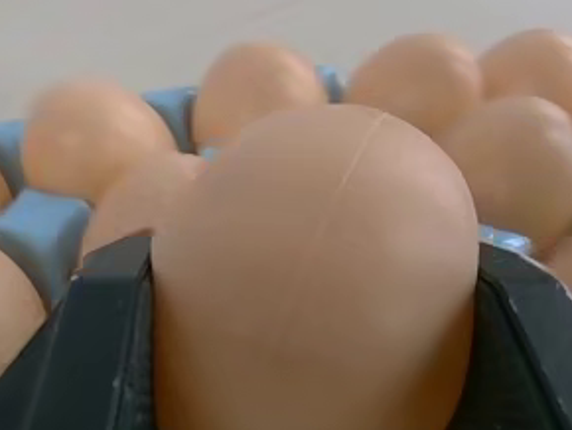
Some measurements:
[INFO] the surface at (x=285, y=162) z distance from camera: 82mm
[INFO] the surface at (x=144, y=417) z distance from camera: 76mm
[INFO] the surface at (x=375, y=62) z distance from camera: 218mm
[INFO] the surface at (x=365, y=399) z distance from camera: 77mm
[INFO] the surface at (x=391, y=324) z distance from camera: 77mm
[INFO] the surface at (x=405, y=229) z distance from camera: 78mm
